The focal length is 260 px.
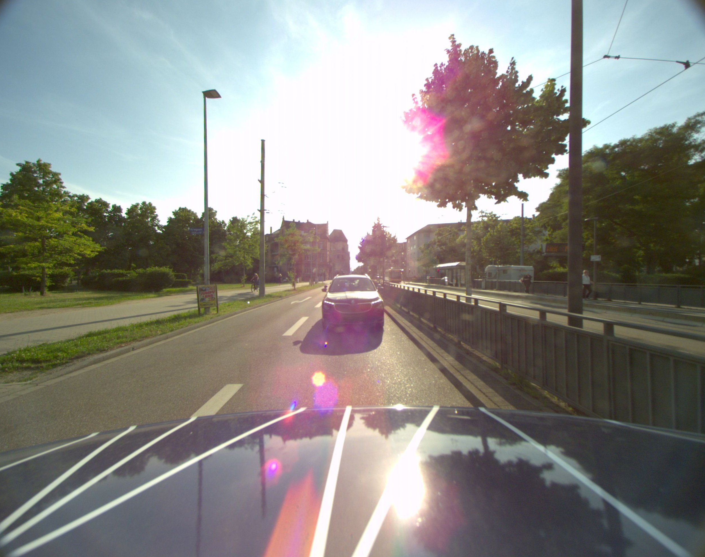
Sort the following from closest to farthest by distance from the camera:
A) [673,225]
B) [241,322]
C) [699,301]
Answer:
[241,322], [699,301], [673,225]

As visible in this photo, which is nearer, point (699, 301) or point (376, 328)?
point (376, 328)

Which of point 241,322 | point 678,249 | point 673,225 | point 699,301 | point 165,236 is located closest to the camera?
point 241,322

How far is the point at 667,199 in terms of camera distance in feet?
59.8

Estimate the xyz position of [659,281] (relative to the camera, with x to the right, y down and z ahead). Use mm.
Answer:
(22353, 200, 19158)

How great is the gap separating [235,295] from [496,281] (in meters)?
23.2

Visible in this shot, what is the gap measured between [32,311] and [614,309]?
80.3 ft

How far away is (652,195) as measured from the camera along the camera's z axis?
1837 centimetres

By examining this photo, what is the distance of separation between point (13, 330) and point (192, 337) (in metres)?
5.15

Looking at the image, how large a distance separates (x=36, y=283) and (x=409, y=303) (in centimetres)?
3121

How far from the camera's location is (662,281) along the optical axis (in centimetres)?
1905

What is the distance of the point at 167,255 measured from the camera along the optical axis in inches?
1697

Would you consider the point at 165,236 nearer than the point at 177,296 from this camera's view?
No

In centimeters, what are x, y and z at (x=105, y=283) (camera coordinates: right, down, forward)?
(-2360, 52, 2433)

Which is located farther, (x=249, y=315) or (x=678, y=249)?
(x=678, y=249)

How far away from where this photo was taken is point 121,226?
3343cm

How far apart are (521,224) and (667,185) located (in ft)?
71.7

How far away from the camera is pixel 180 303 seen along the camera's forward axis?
14.6 meters

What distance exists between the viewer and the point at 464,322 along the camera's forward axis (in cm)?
459

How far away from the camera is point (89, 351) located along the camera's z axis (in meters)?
5.55

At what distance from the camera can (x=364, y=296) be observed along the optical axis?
7770 mm

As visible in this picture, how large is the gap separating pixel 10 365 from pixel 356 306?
668cm

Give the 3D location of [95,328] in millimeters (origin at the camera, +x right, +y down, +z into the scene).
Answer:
(-7887, 1542, 7814)
